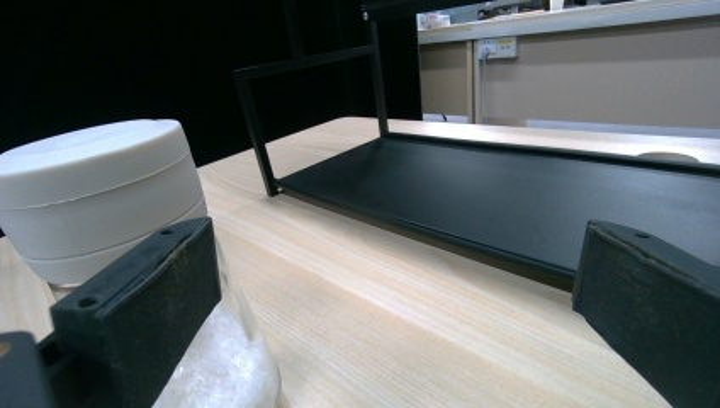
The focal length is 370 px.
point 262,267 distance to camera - 0.304 m
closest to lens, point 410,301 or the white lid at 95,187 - the white lid at 95,187
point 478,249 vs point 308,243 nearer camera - point 478,249
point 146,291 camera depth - 0.062 m
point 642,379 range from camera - 0.172 m
